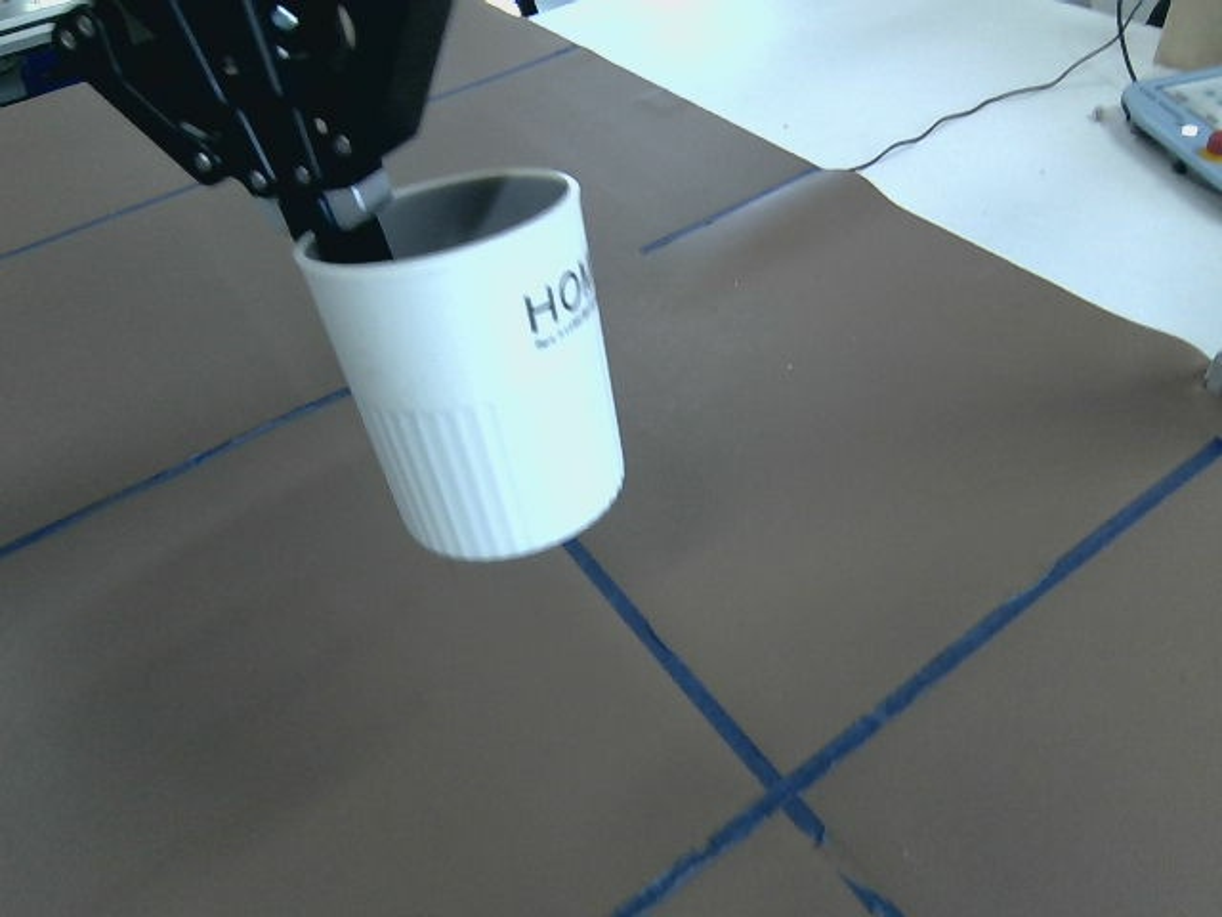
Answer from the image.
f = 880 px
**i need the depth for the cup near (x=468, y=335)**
About 25.0 centimeters

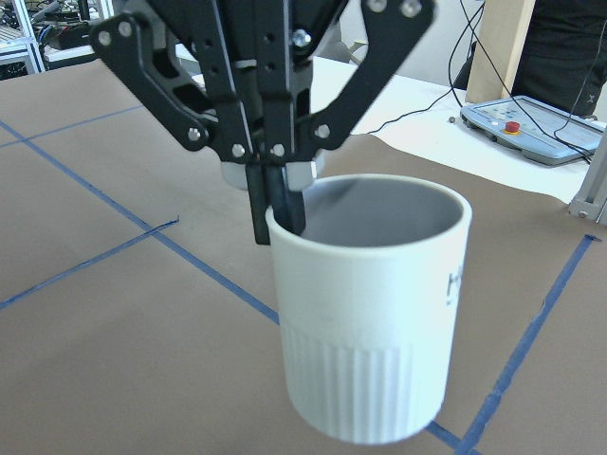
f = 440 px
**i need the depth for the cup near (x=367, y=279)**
About 15.0 centimeters

